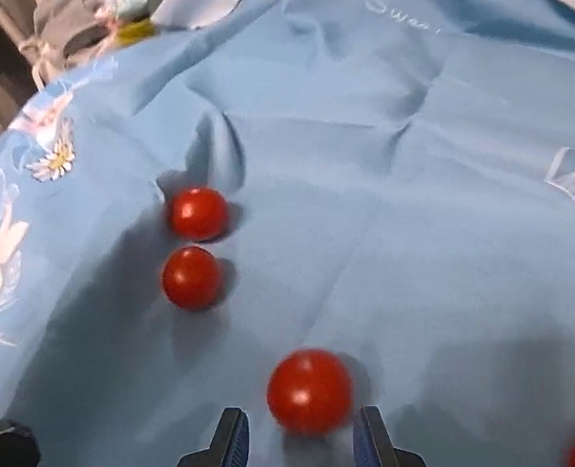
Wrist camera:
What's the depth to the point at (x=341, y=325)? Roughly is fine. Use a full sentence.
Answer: From the lens, the point at (x=341, y=325) is about 17 cm away.
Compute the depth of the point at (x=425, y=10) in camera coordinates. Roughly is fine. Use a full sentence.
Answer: The distance between the lens and the point at (x=425, y=10) is 40 cm.
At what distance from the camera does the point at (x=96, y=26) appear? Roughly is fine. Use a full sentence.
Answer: The z-distance from the camera to the point at (x=96, y=26) is 56 cm.
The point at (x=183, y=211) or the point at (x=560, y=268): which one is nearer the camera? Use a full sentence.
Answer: When the point at (x=183, y=211) and the point at (x=560, y=268) are compared by distance to the camera, the closer is the point at (x=560, y=268).
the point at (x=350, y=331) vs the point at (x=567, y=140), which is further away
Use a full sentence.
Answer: Between the point at (x=350, y=331) and the point at (x=567, y=140), the object deeper in the scene is the point at (x=567, y=140).
